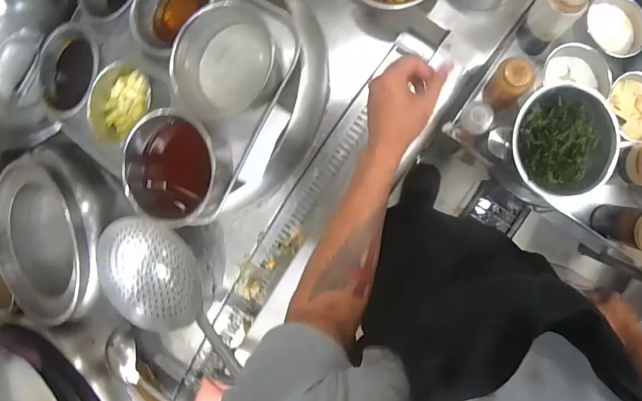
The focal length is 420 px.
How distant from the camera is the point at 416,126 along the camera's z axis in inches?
18.59

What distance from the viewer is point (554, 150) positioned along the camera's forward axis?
1.796 ft

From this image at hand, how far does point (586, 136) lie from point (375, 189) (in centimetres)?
35.1

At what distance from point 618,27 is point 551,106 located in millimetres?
250

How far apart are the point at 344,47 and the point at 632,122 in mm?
543

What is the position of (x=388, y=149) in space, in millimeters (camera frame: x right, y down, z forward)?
(77, -58, 474)

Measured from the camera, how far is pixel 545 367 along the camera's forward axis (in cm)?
27.7

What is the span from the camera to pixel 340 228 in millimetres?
484

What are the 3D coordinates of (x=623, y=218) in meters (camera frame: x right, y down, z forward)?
(0.467, 0.040, 0.540)

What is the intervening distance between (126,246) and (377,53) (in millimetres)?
609

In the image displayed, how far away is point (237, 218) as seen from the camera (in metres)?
0.79

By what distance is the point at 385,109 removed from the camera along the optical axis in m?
0.47

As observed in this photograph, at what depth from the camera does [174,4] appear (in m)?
0.63

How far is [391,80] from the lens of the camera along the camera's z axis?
46.7cm

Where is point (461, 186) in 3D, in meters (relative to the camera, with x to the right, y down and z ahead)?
(0.472, -0.046, 1.366)

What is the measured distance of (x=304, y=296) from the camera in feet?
1.57
